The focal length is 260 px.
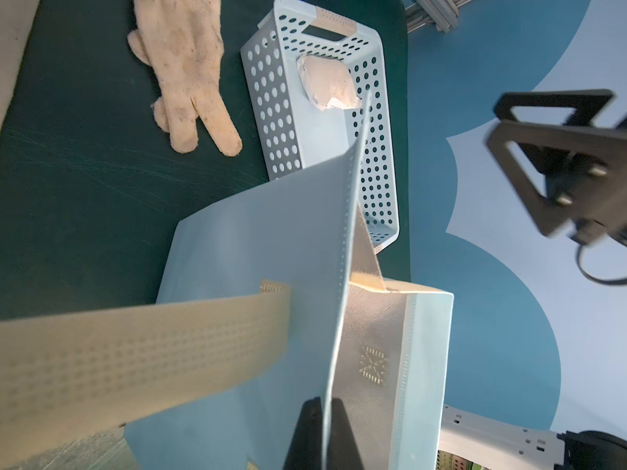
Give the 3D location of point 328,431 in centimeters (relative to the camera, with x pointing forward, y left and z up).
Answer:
(7.5, -0.5, -5.5)

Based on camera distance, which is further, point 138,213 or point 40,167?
point 138,213

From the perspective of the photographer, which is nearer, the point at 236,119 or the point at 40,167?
the point at 40,167

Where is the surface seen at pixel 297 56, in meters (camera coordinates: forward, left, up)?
(0.395, 0.021, 0.234)

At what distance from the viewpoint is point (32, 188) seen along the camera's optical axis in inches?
8.74

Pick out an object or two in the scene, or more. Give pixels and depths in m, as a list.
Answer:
- whitish ice pack (328,83): 0.406 m

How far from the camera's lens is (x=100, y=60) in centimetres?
24.9

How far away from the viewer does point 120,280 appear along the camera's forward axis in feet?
0.853

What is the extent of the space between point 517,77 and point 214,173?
0.617 metres

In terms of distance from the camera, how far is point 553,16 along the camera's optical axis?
0.490m

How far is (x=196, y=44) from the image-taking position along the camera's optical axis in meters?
0.290

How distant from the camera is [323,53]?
40.7 cm

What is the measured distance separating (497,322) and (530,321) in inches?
2.53

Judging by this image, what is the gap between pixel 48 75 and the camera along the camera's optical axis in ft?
0.748

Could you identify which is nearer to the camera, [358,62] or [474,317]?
[358,62]

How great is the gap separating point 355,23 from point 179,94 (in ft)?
0.792

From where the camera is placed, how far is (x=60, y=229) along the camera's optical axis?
0.762 feet

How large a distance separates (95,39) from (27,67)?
5.5 cm
